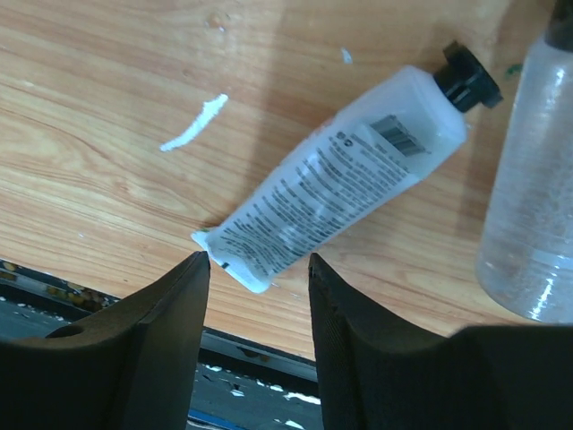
Operator: Tell me how far it is between the white squeeze tube seen at x=378, y=148 and the black cap seen at x=467, y=85. [centimetres] Just the number.
Robot: 2.6
Operator: How far does the camera sit from the black cap seen at x=467, y=85? [centimetres] Just the number.
Robot: 9.6
Operator: How long is the white squeeze tube in actual size? [centimetres] Just the number.
Robot: 11.2
Operator: camera to the white squeeze tube distance pls
[centimetres] Just the number.
Robot: 10.5
